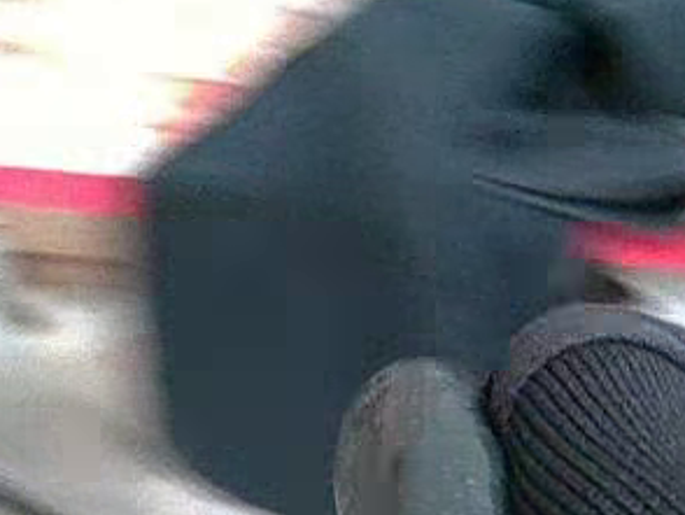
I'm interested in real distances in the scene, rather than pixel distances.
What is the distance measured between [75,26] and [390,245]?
0.280 m

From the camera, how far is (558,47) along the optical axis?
382 millimetres

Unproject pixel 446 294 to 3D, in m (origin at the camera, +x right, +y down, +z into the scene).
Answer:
(0.037, 0.013, 0.331)

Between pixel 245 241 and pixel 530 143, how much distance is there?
0.113 metres

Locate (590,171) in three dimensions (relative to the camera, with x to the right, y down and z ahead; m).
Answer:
(0.091, -0.031, 0.342)

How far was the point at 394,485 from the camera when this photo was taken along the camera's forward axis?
2.86 inches

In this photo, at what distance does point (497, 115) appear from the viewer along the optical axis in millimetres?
362

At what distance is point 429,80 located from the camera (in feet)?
1.205

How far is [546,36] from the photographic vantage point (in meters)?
0.385

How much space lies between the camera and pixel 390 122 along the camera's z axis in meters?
0.355

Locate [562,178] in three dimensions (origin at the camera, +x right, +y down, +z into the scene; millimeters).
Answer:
(80, -29, 339)

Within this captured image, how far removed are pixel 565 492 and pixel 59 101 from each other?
41.8cm

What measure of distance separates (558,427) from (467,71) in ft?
1.029

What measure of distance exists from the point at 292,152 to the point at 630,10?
0.476 ft

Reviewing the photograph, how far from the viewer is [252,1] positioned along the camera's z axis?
60.0 cm

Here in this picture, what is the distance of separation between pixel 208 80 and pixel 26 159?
106mm

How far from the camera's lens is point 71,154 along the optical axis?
40.9cm

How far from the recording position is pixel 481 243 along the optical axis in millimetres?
331
